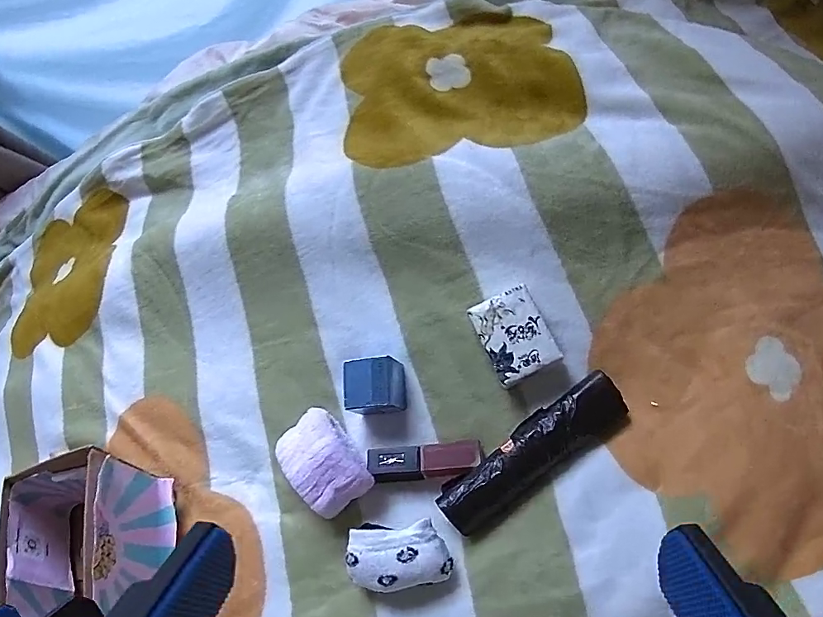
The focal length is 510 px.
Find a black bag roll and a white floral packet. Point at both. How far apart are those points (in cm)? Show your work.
Black bag roll: at (533, 453), depth ≈ 32.1 cm
White floral packet: at (516, 334), depth ≈ 34.0 cm
Gap across the image ≈ 7.9 cm
Depth gap = 34.0 − 32.1 = 1.9 cm
Straight-line distance = √(gap across the image² + depth gap²) = √(7.9² + 1.9²) = 8.1 cm
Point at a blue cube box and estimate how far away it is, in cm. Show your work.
Pixel: (374, 386)
Opposite edges: (343, 389), (405, 383)
Size in pixels = √((405 − 343)² + (389 − 383)²) = 62 px
Physical size ≈ 4.5 cm
Depth = focal length × physical size / size in pixels = 510 × 4.5 / 62 = 37.0 cm
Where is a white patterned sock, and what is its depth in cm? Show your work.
Pixel: (399, 556)
Opposite edges: (344, 561), (451, 553)
Size in pixels = √((451 − 344)² + (561 − 553)²) = 107 px
Physical size ≈ 6.9 cm
Depth = focal length × physical size / size in pixels = 510 × 6.9 / 107 = 32.9 cm
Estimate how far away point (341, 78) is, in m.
0.470
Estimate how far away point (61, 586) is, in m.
0.354
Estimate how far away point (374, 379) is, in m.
0.352
